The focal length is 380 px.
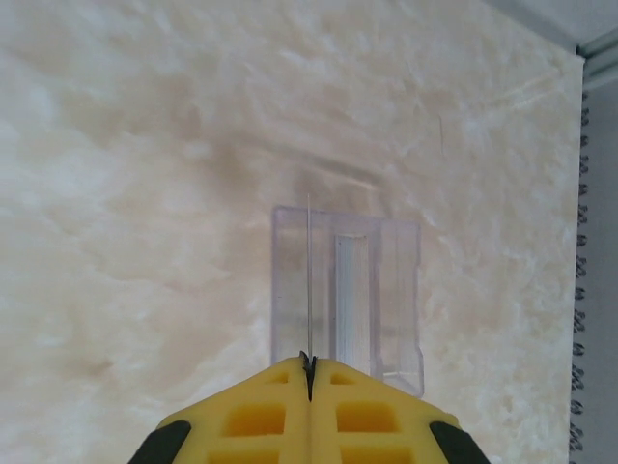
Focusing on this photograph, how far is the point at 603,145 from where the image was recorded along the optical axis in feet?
1.338

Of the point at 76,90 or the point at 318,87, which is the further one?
the point at 318,87

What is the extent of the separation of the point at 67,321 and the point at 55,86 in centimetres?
12.3

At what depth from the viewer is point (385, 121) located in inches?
11.23

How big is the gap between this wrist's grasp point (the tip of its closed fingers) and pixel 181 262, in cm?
14.5

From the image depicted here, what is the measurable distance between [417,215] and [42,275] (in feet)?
0.790

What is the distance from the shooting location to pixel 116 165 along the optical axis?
0.207 metres

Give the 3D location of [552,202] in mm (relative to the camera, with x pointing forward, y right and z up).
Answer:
(357, 231, 32)

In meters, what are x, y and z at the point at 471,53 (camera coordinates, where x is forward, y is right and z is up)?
(0.332, 0.143, 0.161)

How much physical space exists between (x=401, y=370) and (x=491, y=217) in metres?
0.153

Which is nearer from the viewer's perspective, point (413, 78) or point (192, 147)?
point (192, 147)

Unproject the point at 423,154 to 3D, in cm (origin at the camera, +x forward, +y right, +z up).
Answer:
(29.7, 9.0, 6.4)

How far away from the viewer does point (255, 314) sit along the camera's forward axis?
0.756ft

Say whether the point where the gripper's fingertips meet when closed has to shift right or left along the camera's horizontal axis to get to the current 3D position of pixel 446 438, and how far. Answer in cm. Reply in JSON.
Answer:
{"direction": "right", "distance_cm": 2.0}

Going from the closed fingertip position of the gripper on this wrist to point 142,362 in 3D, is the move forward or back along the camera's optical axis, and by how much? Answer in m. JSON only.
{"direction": "forward", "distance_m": 0.110}

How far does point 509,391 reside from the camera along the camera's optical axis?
0.310 m

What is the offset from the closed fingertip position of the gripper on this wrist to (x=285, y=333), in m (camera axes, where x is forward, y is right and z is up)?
(0.144, -0.015, -0.026)

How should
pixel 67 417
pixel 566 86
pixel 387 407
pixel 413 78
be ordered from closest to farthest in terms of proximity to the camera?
pixel 387 407 < pixel 67 417 < pixel 413 78 < pixel 566 86

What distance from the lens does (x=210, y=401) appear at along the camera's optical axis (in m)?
0.070

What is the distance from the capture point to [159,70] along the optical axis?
22.2 centimetres

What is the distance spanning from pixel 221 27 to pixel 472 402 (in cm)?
32.4

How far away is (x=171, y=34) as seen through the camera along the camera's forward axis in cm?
22.6

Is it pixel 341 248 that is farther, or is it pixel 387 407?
pixel 341 248

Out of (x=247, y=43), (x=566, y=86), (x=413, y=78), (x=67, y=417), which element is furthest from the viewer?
(x=566, y=86)

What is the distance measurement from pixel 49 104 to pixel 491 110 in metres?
0.332

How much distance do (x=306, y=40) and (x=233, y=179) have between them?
4.56 inches

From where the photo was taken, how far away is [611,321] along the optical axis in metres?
0.365
